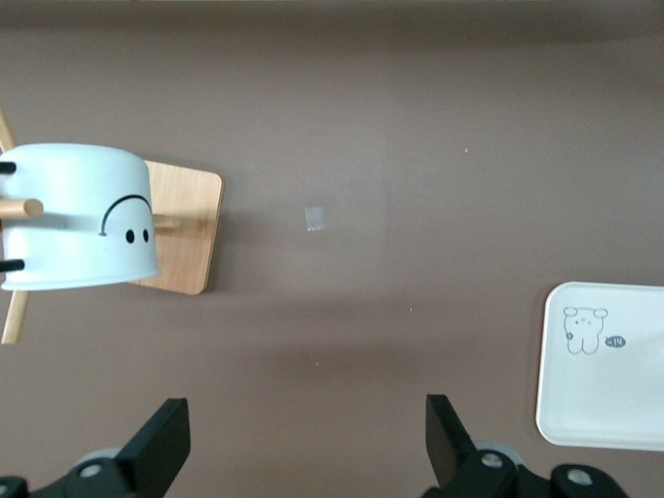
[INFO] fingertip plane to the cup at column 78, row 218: 0.087 m.
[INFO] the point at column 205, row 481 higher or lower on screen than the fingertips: Lower.
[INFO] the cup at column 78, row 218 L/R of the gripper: Left.
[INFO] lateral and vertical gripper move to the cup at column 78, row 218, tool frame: 0.147 m left and 0.076 m up.
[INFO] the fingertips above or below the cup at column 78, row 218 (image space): Below.
